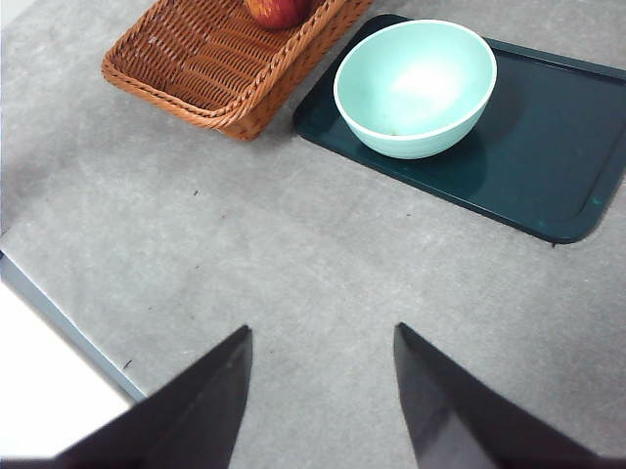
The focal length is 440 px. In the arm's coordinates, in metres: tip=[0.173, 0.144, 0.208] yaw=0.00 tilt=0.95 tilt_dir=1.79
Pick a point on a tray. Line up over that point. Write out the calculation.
Tray: pixel (549, 156)
Going straight down, the gripper lands at: (406, 431)
Offset right in the picture ≈ 0.127 m
Offset up in the picture ≈ 0.188 m
Picture right, in the arm's axes = (cos(yaw), sin(yaw)) = (cos(0.00), sin(0.00)) = (1.000, 0.000)
Picture up, in the arm's axes = (-sin(yaw), cos(yaw)) = (0.000, 1.000)
Move = offset right × picture right + offset up × picture up = 0.127 × (1.000, 0.000) + 0.188 × (0.000, 1.000) = (0.127, 0.188) m
New position = tip + move = (0.173, 0.144) + (0.127, 0.188) = (0.300, 0.332) m
Length of the move = √(0.127² + 0.188²) = 0.227 m
Lined up already (within 0.02 m)? 0.227 ≥ 0.02, so no
